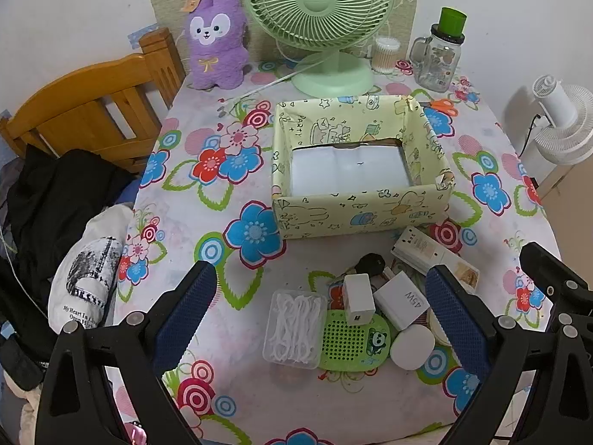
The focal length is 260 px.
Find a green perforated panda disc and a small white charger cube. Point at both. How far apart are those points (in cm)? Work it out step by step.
Green perforated panda disc: at (354, 340), depth ≈ 25.6 cm
Small white charger cube: at (359, 297), depth ≈ 25.1 cm
Gap in the image plane ≈ 5.7 cm
Depth gap = 25.6 - 25.1 = 0.5 cm
Distance = sqrt(gap in the image plane^2 + depth gap^2) = sqrt(5.7^2 + 0.5^2) = 5.7 cm
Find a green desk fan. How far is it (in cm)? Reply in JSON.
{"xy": [321, 6], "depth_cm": 29.1}
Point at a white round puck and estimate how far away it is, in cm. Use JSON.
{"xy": [412, 347], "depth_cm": 24.3}
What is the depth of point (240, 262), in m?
0.313
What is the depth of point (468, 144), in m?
0.427
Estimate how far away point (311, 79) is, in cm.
49.1
